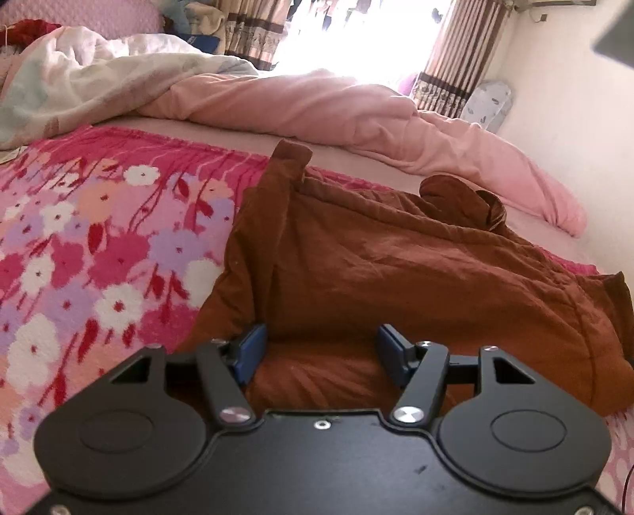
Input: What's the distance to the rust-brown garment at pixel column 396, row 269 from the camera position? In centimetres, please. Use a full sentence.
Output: From where the picture was taken, the rust-brown garment at pixel column 396, row 269 is about 17.5 centimetres away.
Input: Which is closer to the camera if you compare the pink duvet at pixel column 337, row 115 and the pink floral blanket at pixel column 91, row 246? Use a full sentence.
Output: The pink duvet at pixel column 337, row 115 and the pink floral blanket at pixel column 91, row 246 differ in depth, and the closer of them is the pink floral blanket.
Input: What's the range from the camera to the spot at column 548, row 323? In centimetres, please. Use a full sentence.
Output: Looking through the camera, the spot at column 548, row 323 is about 16.8 centimetres away.
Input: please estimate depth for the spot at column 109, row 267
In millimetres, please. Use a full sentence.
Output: The estimated depth of the spot at column 109, row 267 from the camera is 185 millimetres.
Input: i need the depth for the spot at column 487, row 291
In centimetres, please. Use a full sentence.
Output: The spot at column 487, row 291 appears at a camera distance of 17.7 centimetres.
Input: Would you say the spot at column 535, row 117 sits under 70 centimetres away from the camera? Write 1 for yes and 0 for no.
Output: 0
